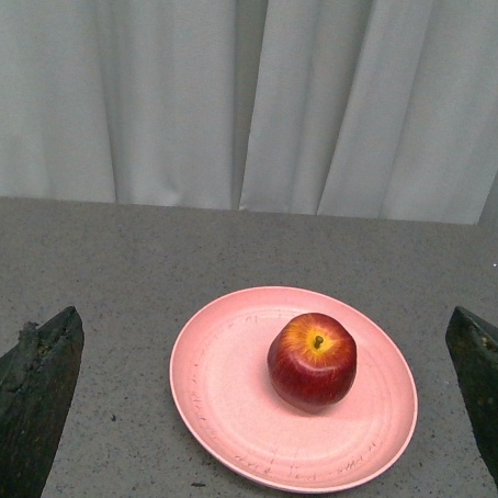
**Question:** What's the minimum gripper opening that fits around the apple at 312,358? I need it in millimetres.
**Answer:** 74 millimetres.

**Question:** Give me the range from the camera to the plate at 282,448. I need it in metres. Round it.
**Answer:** 0.37 metres.

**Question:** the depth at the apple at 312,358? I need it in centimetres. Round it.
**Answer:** 36 centimetres.

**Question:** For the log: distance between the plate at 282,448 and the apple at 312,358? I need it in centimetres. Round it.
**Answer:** 8 centimetres.

